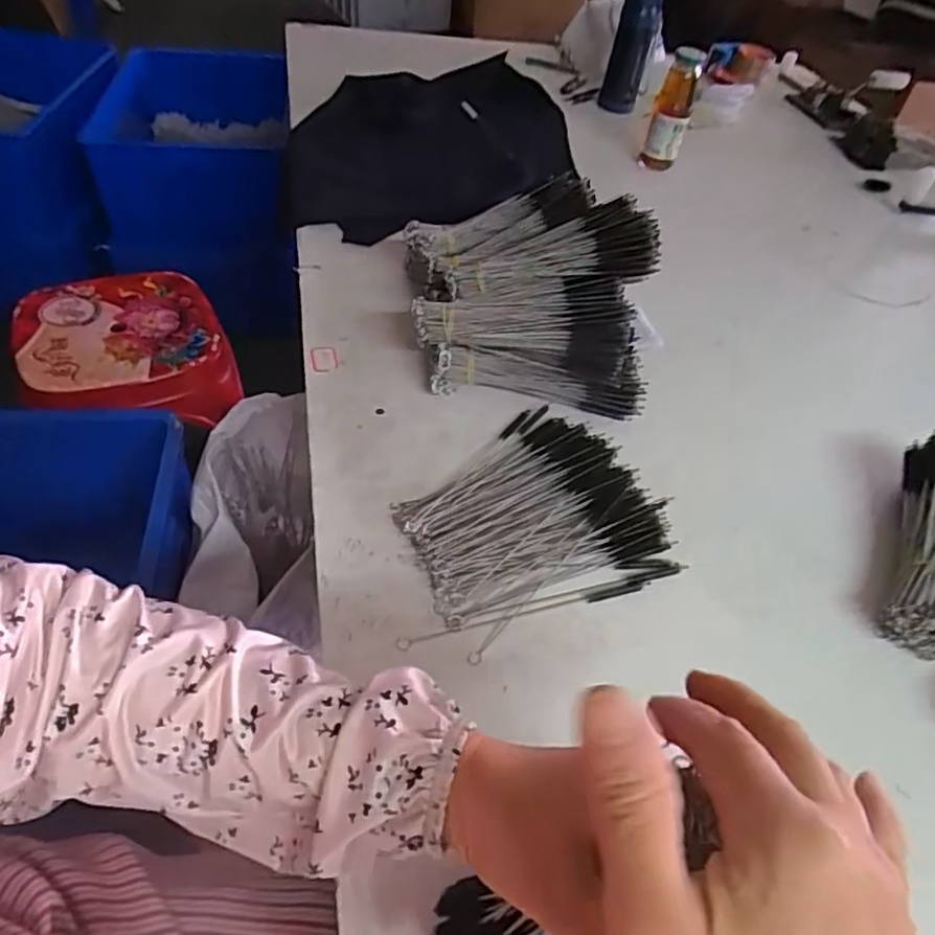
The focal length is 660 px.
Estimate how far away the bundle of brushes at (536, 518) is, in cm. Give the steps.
Endpoints: (398, 642), (669, 525)
True size ≈ 23.9 cm
Apparent size = sqrt((669 - 398)^2 + (642 - 525)^2) = 295 px
Distance from the camera = focal length * true size / apparent size = 660 * 23.9 / 295 = 53.5 cm
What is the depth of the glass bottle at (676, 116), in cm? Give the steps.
Endpoints: (689, 46), (656, 170)
True size ≈ 19.4 cm
Apparent size = sqrt((689 - 656)^2 + (170 - 46)^2) = 128 px
Distance from the camera = focal length * true size / apparent size = 660 * 19.4 / 128 = 100.0 cm
